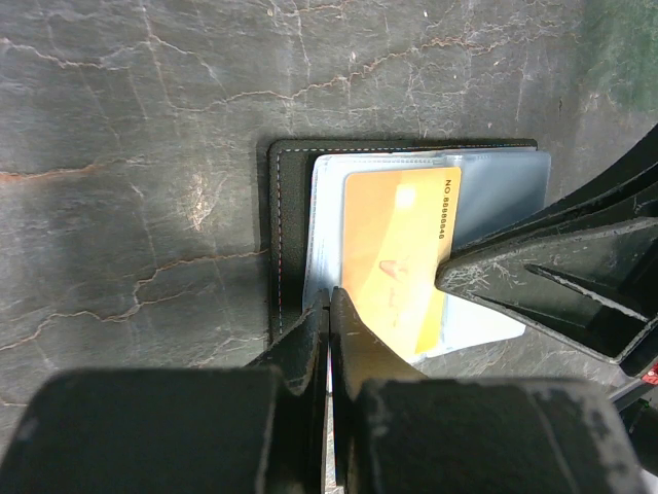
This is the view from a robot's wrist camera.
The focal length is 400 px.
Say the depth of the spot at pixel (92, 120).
101 mm
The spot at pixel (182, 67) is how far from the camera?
111 mm
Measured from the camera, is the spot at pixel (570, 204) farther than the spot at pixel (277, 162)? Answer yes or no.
yes
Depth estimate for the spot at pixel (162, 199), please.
116 mm
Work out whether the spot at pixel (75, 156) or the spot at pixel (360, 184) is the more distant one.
the spot at pixel (360, 184)
